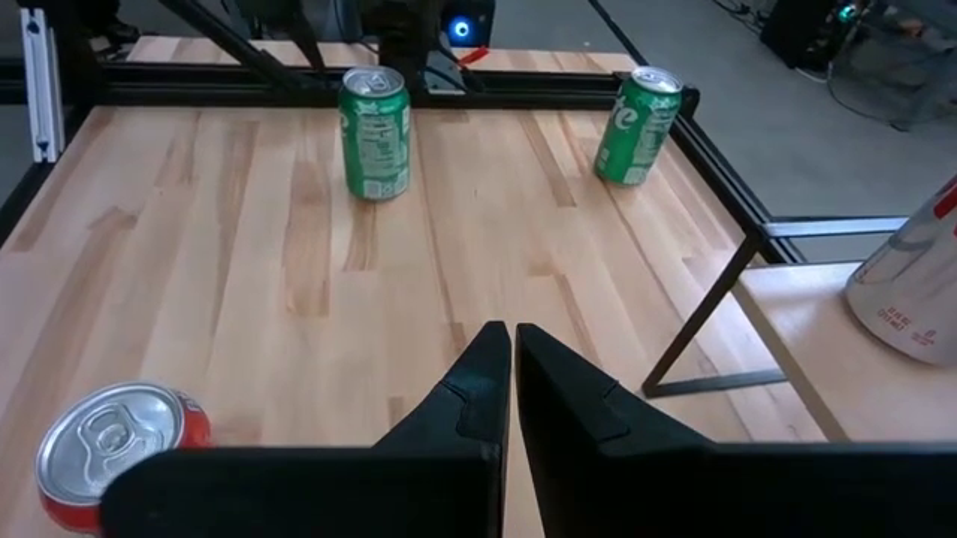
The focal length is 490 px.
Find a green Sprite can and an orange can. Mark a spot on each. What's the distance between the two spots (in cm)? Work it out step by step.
Green Sprite can: at (649, 94), depth ≈ 48.8 cm
Orange can: at (138, 419), depth ≈ 21.2 cm
Gap across the image ≈ 40.3 cm
Depth gap = 48.8 − 21.2 = 27.6 cm
Straight-line distance = √(gap across the image² + depth gap²) = √(40.3² + 27.6²) = 48.8 cm
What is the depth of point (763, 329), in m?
0.264
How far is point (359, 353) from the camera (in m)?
0.383
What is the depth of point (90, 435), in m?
0.205
